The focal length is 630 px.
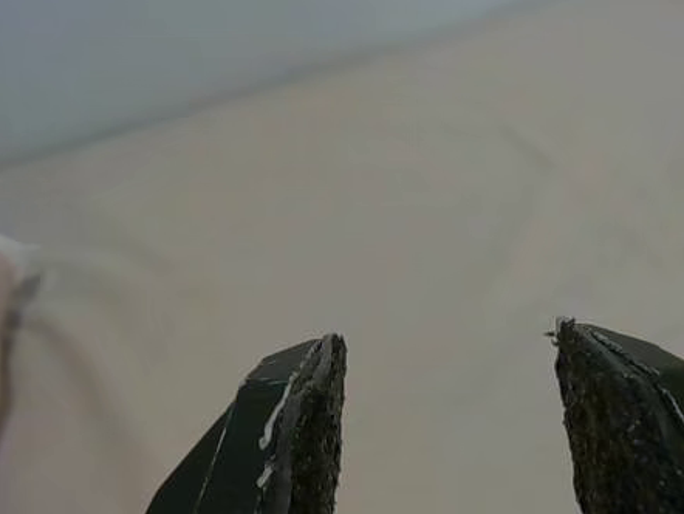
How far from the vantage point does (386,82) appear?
2.534ft

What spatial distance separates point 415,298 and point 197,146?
404 millimetres

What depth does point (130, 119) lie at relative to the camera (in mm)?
828

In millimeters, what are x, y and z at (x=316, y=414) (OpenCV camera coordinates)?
(-3, 21, 85)

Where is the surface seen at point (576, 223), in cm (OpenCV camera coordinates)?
(18.2, -2.6, 48.4)

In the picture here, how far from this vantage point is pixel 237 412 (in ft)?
0.25

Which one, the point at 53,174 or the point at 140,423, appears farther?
the point at 53,174

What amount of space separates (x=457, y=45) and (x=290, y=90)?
0.22 meters

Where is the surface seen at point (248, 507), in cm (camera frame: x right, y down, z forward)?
(-0.9, 2.5, 6.4)

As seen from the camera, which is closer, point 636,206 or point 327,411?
point 327,411

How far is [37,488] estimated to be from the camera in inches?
15.56

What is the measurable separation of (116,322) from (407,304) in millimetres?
228

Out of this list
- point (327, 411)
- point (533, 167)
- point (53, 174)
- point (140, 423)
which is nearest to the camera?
point (327, 411)

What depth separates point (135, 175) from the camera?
0.74 meters

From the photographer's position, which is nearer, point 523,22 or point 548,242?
point 548,242

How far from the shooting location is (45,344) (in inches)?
19.78

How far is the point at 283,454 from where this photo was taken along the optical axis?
71mm

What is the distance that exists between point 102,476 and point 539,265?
12.67 inches

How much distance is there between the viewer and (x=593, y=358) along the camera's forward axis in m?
0.09

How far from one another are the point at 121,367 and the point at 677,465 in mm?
448

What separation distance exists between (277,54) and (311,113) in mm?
121

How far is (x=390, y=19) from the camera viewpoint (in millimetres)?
835

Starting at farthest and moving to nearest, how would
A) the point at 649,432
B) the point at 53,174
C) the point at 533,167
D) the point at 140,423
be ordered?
the point at 53,174 → the point at 533,167 → the point at 140,423 → the point at 649,432
